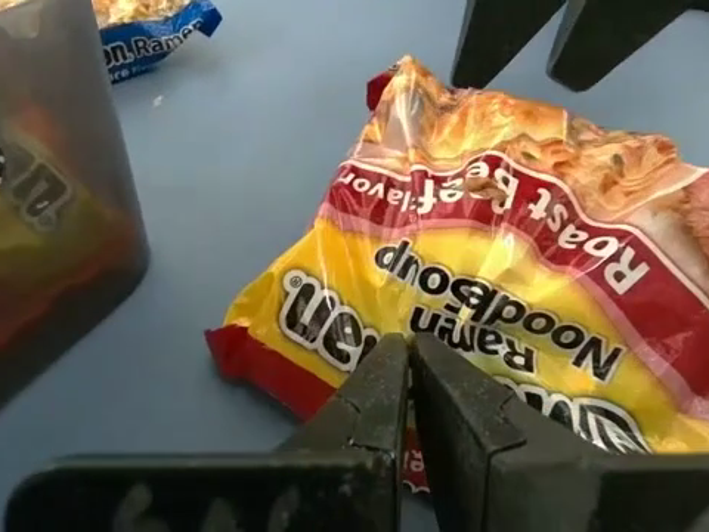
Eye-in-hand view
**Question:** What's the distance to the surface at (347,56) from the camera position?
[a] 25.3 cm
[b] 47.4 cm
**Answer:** a

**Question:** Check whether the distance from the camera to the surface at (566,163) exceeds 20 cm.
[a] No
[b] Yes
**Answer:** a

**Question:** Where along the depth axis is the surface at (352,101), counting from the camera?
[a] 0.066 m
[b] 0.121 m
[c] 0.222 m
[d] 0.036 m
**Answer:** c

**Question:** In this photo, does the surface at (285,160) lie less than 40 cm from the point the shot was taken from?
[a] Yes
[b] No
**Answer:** a

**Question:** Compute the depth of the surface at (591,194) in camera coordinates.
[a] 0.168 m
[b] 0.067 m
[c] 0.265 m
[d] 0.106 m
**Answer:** d

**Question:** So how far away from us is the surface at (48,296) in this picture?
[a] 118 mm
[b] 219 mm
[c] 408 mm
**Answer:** a

